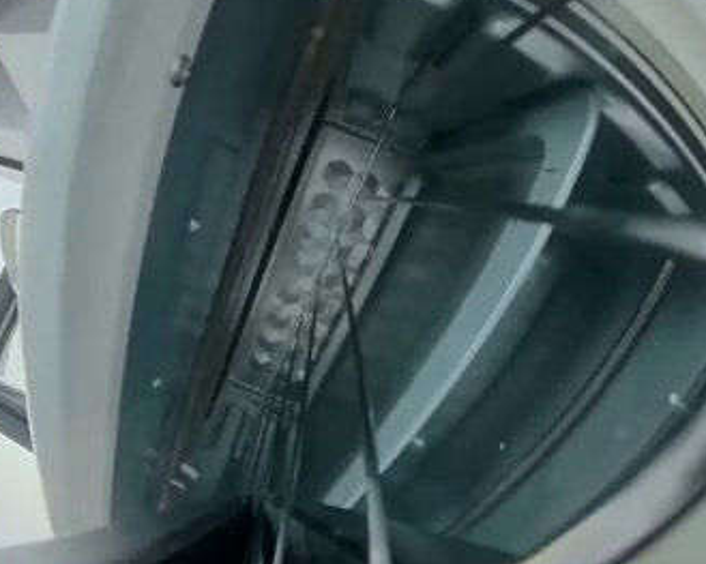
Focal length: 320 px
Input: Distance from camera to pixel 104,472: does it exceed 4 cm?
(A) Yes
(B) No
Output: A
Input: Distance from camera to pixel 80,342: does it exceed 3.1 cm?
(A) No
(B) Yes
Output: B
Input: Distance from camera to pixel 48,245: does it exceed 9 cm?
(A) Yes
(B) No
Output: B
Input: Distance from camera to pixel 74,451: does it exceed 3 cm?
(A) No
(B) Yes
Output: B
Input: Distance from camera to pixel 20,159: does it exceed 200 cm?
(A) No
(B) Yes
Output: A
